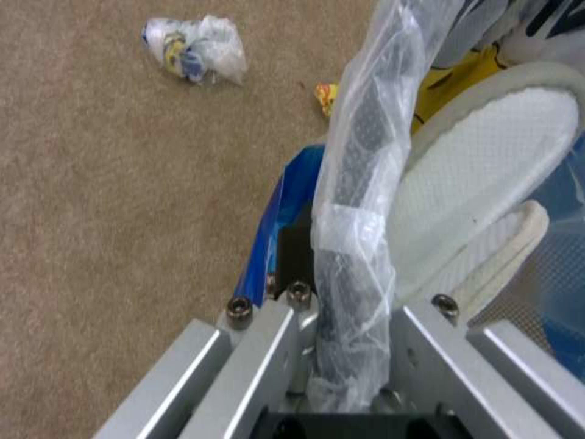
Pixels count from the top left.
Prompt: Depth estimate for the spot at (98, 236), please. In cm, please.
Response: 38.5 centimetres.

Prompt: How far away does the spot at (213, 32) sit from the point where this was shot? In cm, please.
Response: 43.3 centimetres.

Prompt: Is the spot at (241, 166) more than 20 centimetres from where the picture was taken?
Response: Yes.

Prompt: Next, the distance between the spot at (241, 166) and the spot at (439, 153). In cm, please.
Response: 34.0 centimetres.

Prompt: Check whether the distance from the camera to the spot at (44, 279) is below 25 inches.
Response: Yes.

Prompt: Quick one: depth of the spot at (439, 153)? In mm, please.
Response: 155 millimetres.

